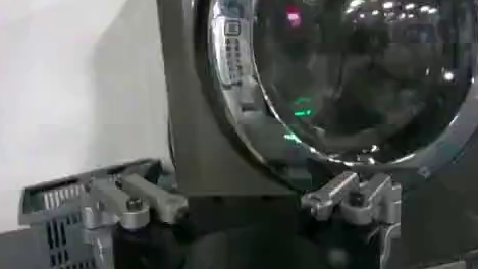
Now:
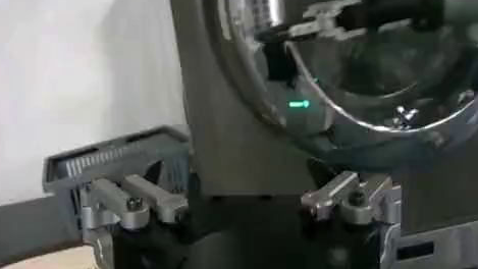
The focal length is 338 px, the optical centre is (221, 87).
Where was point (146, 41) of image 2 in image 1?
[134, 73]
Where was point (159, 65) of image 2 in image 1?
[146, 97]
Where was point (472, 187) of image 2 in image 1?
[449, 228]
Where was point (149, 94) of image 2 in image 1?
[134, 125]
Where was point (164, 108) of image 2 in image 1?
[148, 142]
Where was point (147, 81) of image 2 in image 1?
[133, 112]
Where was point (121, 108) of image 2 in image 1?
[105, 139]
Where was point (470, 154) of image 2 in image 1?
[446, 194]
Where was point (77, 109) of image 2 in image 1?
[60, 138]
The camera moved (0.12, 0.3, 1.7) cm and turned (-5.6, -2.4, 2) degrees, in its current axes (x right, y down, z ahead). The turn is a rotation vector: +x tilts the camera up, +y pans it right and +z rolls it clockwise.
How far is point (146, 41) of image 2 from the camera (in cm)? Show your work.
Match in image 1: (134, 73)
Lens distortion: small
Corrected for the turn = (134, 73) rotated by (5.6, 2.4, -2) degrees = (147, 43)
Shift in y = 43 - 41 = 2 px, too small to triangulate
Depth ≈ 126.3 cm
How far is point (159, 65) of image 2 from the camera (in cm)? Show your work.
Match in image 1: (146, 97)
Lens distortion: small
Corrected for the turn = (146, 97) rotated by (5.6, 2.4, -2) degrees = (160, 66)
Shift in x = 160 - 159 = 1 px, too small to triangulate
Depth ≈ 127.8 cm
